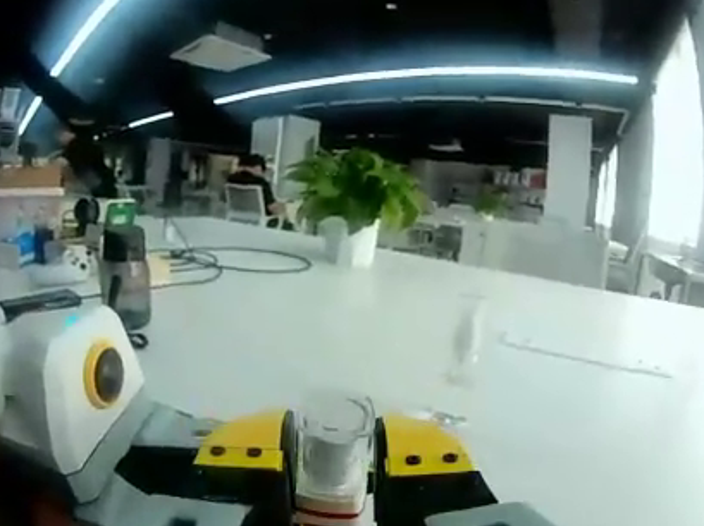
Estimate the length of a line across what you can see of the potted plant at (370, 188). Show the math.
True size ≈ 27.9 cm
Edge pixels: (316, 226), (402, 166)
Size in pixels = √((402 − 316)² + (226 − 166)²) = 105 px
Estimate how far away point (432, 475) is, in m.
0.071
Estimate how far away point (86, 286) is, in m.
0.554
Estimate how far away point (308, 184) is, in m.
0.925
